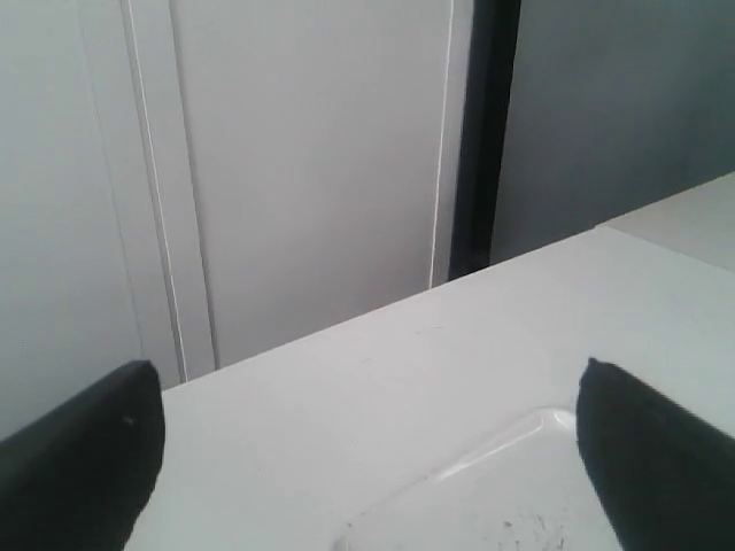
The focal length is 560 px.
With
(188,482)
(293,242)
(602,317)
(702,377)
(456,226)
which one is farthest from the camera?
(456,226)

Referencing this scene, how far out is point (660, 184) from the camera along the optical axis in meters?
1.544

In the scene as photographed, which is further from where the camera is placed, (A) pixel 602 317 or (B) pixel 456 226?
(B) pixel 456 226

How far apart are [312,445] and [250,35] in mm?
633

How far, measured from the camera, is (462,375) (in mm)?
572

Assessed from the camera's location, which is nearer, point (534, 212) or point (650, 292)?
point (650, 292)

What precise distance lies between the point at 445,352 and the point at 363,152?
1.792 ft

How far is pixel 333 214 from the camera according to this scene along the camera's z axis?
1.075 metres

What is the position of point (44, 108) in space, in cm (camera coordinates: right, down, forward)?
(-41.8, -18.5, 74.4)

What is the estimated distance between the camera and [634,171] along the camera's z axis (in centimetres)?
146.1

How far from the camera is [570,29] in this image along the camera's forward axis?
1.164m

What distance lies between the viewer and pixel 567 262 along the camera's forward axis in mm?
798

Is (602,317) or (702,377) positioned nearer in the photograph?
(702,377)

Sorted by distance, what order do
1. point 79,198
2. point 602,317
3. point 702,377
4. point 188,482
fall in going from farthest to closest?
1. point 79,198
2. point 602,317
3. point 702,377
4. point 188,482

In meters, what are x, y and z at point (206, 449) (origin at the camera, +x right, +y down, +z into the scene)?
(-0.135, 0.169, 0.484)

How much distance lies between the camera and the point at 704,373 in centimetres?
56.8

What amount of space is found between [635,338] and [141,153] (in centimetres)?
69.6

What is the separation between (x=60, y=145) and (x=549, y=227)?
1062 mm

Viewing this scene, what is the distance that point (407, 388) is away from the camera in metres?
0.555

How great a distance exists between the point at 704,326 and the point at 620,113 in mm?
839

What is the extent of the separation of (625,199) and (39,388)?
1373mm

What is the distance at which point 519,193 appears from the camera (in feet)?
4.224

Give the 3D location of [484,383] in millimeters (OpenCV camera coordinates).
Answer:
(117, 132, 560)
